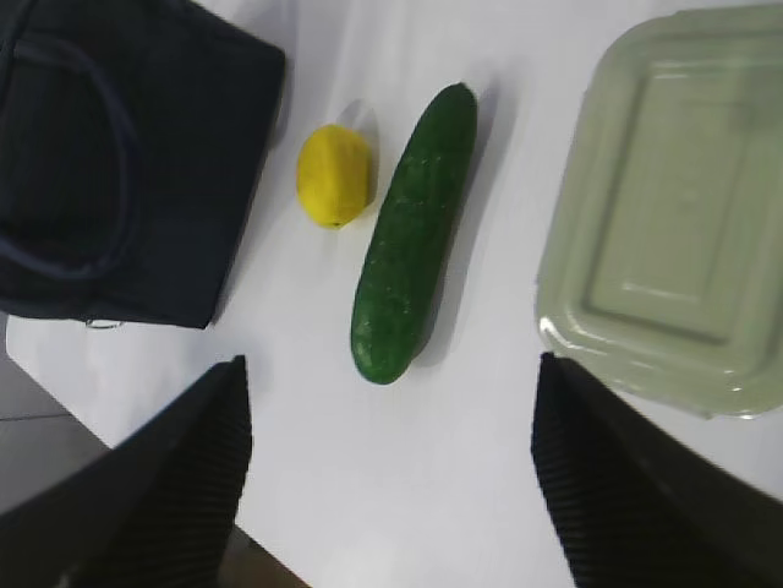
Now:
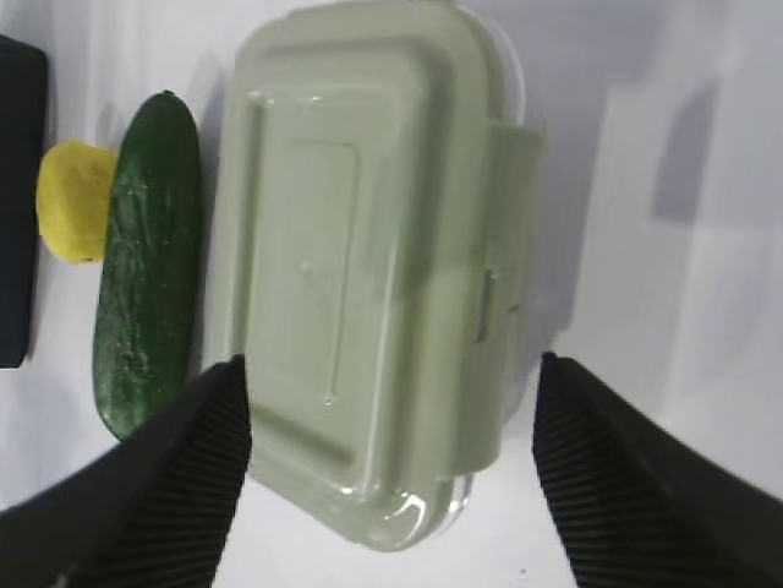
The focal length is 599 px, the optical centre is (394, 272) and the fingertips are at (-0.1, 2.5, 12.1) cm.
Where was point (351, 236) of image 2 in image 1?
[743, 174]
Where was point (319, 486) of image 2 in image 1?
[677, 366]
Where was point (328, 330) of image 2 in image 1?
[705, 247]
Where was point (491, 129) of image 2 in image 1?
out of view
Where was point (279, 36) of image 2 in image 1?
[677, 28]
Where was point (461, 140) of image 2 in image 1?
out of view
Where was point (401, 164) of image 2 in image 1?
out of view
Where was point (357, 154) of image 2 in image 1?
[752, 112]
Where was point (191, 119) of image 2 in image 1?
[476, 108]
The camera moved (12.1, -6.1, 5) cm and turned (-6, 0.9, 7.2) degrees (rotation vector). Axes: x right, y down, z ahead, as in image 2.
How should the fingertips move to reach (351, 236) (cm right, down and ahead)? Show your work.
Same point in image 1: (743, 174)
Lens distortion: small
With the camera's turn undone = (743, 174) rotated by (6, -0.9, -7.2) degrees = (720, 66)
Disparity in x = 720 - 351 = 369 px
Pixels from centre = 720 - 394 = 326 px
Depth = (focal length * move right - pixels from centre * move ahead) / disparity = (599 * 12.1 - 326 * 5) / 369 = (7247.9 - 1630) / 369 = 5617.9 / 369 = 15.2 cm
Right of the camera = (x - centre x) * depth / focal length = (351 - 394) * 15.2 / 599 = -1.1 cm
Down from the camera = (y - centre y) * depth / focal length = (236 - 272) * 15.2 / 599 = -0.9 cm
From the fingertips = (right, down, depth) - fingertips = (-1.1, -0.9, 15.2) - (-0.1, 2.5, 12.1) = (-1.0, -3.4, 3.1) cm
Would the fingertips close on that exact spot? no
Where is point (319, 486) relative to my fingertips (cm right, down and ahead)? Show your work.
Same point in image 1: (677, 366)
Lens distortion: small
With the camera's turn undone = (677, 366) rotated by (6, -0.9, -7.2) degrees = (669, 267)
Disparity in x = 669 - 319 = 350 px
Pixels from centre = 669 - 394 = 275 px
Depth = (focal length * move right - pixels from centre * move ahead) / disparity = (599 * 12.1 - 275 * 5) / 350 = (7247.9 - 1375) / 350 = 5872.9 / 350 = 16.8 cm
Right of the camera = (x - centre x) * depth / focal length = (319 - 394) * 16.8 / 599 = -2.1 cm
Down from the camera = (y - centre y) * depth / focal length = (486 - 272) * 16.8 / 599 = 6.0 cm
From the fingertips = (right, down, depth) - fingertips = (-2.1, 6.0, 16.8) - (-0.1, 2.5, 12.1) = (-2.0, 3.5, 4.7) cm
Would the fingertips close on that exact spot? no
